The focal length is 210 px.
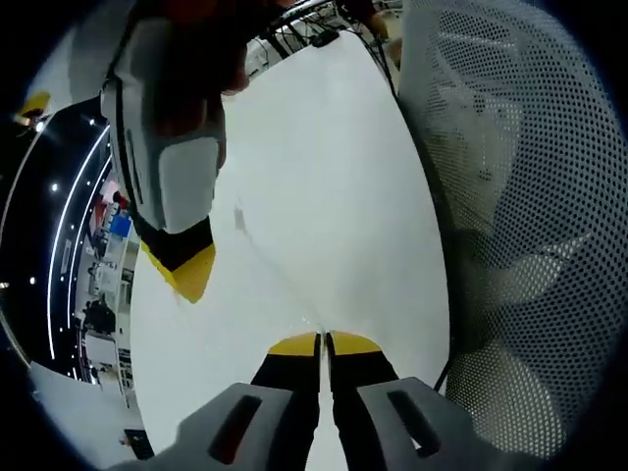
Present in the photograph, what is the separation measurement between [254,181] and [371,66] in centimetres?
30.1

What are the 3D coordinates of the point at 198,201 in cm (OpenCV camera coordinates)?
(-3.9, -1.1, 5.8)

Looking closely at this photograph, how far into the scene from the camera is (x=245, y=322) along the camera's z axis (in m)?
0.23

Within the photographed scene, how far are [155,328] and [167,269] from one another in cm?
58.2

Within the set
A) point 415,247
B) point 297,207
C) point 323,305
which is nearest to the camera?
point 415,247

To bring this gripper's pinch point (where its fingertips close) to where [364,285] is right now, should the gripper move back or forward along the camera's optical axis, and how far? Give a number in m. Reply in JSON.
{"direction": "forward", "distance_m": 0.050}

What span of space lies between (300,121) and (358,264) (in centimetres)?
26.1

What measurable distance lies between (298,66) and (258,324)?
62.3 cm

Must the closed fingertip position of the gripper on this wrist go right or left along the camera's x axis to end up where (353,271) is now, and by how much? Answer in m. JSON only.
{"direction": "right", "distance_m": 0.034}

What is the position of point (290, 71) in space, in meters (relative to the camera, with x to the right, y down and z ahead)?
(-0.081, -0.473, 0.450)

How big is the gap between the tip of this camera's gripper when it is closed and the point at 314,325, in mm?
70

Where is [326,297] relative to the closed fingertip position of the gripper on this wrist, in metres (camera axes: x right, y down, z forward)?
(0.009, 0.007, 0.065)

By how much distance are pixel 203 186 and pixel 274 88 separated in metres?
0.55

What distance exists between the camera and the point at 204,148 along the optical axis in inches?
1.91

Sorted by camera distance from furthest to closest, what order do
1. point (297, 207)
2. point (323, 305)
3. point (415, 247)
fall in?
point (297, 207) → point (323, 305) → point (415, 247)

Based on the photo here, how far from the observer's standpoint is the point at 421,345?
132mm

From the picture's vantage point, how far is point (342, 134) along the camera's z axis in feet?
0.81

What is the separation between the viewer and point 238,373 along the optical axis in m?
0.21

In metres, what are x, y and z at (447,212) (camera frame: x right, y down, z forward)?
(0.115, -0.022, 0.160)

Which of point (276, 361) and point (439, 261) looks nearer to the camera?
point (276, 361)

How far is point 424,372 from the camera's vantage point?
0.12 meters

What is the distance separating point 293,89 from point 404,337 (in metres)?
0.49

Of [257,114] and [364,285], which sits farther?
[257,114]

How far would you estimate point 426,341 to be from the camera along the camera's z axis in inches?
5.17

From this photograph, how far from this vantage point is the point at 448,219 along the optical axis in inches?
6.22

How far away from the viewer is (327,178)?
236 millimetres

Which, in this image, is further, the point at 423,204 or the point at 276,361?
the point at 423,204
